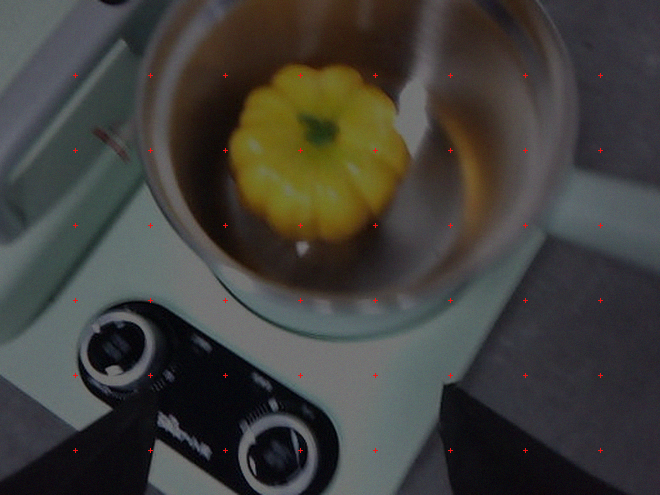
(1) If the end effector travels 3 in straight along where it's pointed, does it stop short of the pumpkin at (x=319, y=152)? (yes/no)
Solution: Yes
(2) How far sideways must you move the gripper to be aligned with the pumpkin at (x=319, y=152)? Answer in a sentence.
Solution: With respect to the gripper tips, the lateral displacement of the pumpkin at (x=319, y=152) is 0.3 in to the right.
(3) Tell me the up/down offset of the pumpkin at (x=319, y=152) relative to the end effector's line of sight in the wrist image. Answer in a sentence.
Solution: To bring the jaws onto the pumpkin at (x=319, y=152) vertically in the wrist view, the gripper should travel 1.1 in up.
